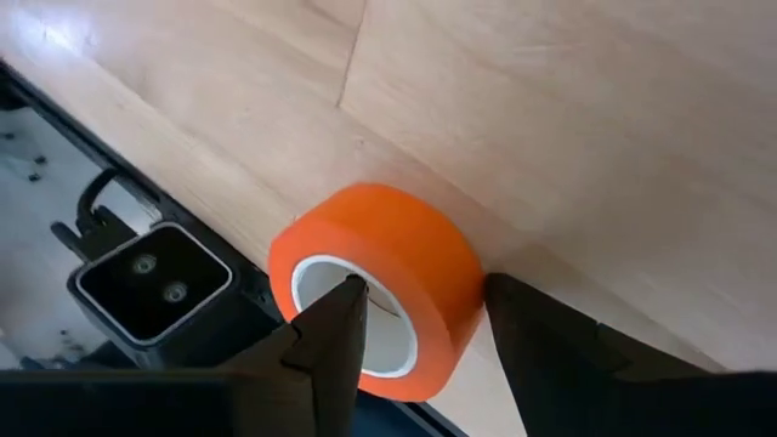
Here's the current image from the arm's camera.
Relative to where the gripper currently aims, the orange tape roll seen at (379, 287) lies 0.5 in left and 0.3 in up.
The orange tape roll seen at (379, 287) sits 3.8 in from the camera.
